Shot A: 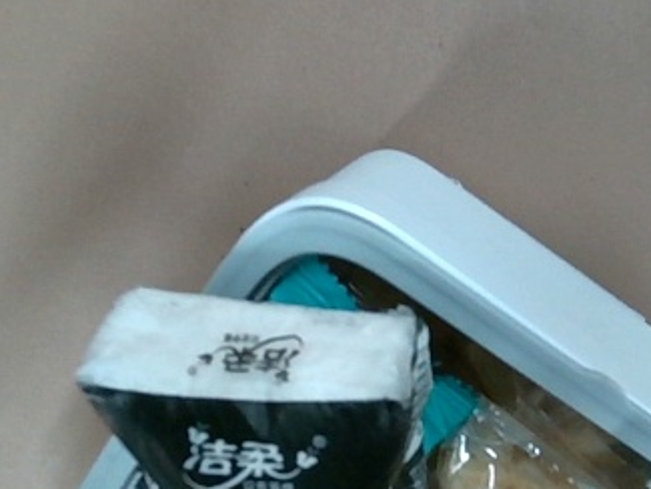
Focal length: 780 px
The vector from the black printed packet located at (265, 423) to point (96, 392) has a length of 2.5 centimeters.
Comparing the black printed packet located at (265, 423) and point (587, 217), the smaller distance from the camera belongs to the black printed packet located at (265, 423).
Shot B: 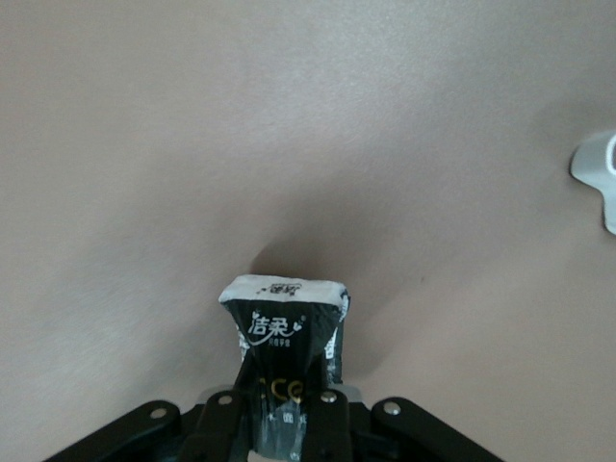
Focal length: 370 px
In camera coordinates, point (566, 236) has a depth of 18.0 centimeters.
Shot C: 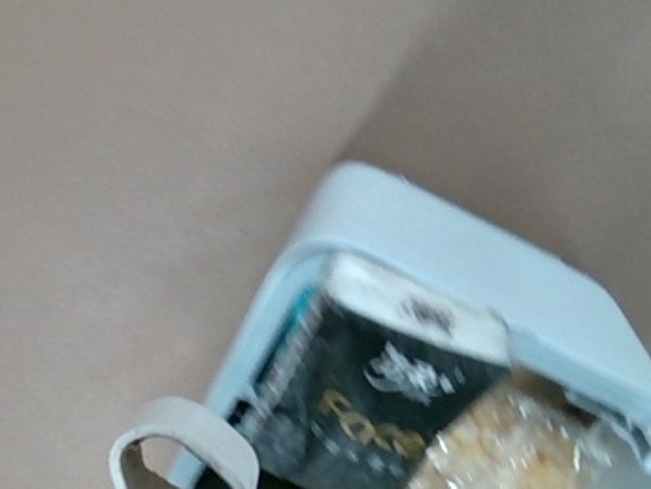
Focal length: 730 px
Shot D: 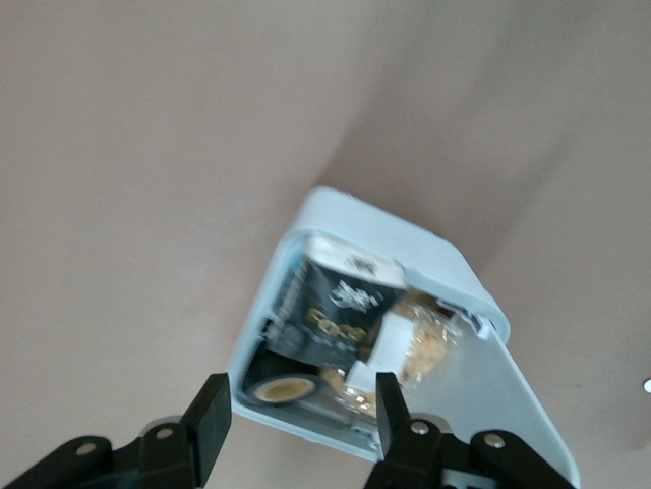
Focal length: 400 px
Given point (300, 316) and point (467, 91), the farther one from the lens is point (467, 91).
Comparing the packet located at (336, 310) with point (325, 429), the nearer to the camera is the packet located at (336, 310).
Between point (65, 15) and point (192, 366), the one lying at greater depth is point (192, 366).
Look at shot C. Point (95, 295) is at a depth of 35.8 centimeters.
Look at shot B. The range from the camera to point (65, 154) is 16.1 centimeters.
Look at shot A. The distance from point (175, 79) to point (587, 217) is 14.3 centimeters.
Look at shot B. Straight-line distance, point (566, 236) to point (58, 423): 27.2 centimeters.
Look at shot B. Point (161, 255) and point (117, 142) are 5.3 centimeters apart.
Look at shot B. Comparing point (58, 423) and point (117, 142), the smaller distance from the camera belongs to point (117, 142).
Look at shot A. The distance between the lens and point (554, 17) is 23.8 centimeters.
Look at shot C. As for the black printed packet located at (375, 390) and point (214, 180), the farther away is point (214, 180).
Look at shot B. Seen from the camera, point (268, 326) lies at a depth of 13.0 centimeters.
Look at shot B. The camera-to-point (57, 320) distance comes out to 17.7 centimeters.
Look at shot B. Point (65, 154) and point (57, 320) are 8.0 centimeters apart.
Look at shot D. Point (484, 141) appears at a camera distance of 30.4 centimeters.
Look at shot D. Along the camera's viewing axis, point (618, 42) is 27.3 centimeters out.
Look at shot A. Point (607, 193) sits 24.7 centimeters from the camera.
